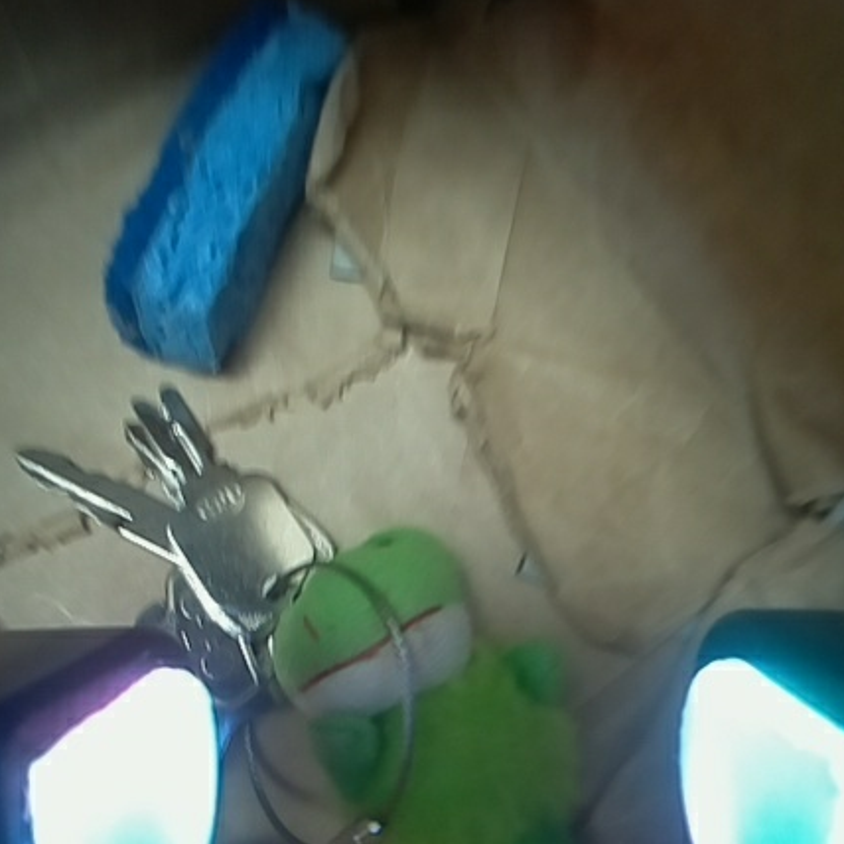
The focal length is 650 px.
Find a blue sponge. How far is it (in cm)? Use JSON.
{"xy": [215, 188], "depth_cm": 11.6}
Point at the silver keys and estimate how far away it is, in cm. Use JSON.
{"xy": [206, 523], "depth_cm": 12.9}
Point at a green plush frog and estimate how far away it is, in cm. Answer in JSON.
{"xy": [422, 722], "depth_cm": 10.5}
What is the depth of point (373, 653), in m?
0.104
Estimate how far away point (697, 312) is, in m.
0.150
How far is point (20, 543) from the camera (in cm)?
12.4
